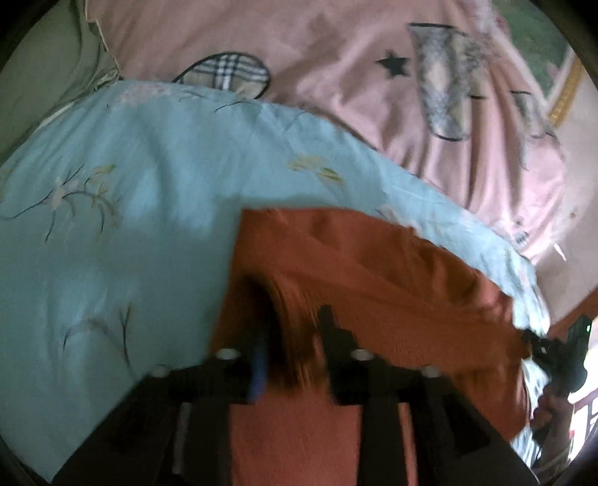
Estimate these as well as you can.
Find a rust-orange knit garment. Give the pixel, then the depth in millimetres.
(373,269), 193 mm
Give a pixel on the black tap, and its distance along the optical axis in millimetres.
The camera can't see the black tap from here.
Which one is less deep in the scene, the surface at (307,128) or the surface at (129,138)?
The surface at (129,138)
